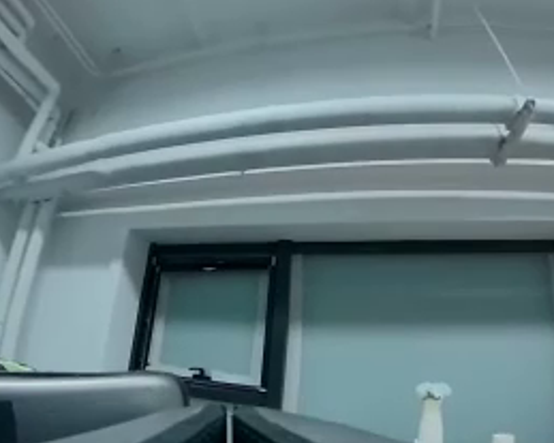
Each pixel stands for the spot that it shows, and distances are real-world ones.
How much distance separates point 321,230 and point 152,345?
1.261 meters

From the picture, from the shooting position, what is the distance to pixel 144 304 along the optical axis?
189.1 cm

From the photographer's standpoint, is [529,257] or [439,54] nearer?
[529,257]

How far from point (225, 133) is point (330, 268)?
99.1 cm

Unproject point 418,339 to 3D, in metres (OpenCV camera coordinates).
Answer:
(0.766, 0.614, 1.606)

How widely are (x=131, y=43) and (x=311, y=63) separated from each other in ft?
4.603

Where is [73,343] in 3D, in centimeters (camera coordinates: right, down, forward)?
(-117.8, 70.3, 157.0)

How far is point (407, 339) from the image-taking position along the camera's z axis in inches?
63.69

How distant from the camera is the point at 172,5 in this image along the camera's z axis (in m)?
1.964

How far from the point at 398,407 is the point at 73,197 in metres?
2.367

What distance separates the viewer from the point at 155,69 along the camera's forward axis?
226.0cm

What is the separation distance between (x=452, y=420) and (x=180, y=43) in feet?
9.814

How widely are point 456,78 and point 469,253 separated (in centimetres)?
101.6

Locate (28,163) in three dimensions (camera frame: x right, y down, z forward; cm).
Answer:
(-141.4, -36.3, 153.7)

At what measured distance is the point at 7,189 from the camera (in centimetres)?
179.1

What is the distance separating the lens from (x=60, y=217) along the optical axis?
203.1 cm

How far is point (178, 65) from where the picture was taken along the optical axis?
223.5cm

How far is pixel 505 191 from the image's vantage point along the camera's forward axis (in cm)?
156.2

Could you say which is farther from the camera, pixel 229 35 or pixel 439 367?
pixel 229 35

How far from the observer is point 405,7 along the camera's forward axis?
6.263ft

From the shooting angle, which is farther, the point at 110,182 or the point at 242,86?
the point at 242,86
